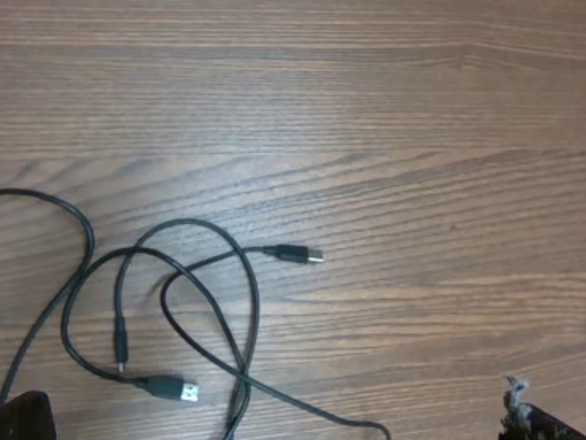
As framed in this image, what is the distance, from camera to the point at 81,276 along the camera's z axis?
396 mm

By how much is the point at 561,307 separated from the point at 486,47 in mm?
264

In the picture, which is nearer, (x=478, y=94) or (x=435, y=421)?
(x=435, y=421)

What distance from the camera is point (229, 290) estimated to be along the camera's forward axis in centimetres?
42.8

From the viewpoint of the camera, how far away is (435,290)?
47.8 centimetres

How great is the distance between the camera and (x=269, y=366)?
0.43m

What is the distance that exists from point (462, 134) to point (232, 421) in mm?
331

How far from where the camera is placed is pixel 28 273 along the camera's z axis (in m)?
0.39

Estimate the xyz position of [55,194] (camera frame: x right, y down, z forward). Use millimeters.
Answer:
(-182, -20, 399)

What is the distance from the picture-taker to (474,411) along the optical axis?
18.88 inches

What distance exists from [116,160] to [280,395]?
220 millimetres

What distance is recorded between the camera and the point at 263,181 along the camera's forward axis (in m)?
0.44

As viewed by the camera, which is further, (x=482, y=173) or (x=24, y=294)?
(x=482, y=173)

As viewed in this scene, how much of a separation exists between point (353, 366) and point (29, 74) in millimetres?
353

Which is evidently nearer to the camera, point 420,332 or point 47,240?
point 47,240

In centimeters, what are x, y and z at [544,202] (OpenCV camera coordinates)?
(24.8, -1.7, 51.7)

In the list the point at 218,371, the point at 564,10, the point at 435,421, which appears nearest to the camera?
the point at 218,371

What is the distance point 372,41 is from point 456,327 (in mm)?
273

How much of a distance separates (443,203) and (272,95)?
18.5 centimetres

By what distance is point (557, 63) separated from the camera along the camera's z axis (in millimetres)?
535

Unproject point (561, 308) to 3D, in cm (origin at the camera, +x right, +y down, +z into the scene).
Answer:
(26.4, 8.8, 51.4)

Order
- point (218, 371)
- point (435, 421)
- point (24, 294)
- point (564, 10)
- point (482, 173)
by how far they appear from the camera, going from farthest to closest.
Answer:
point (564, 10) → point (482, 173) → point (435, 421) → point (218, 371) → point (24, 294)

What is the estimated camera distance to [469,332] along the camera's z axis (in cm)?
48.5
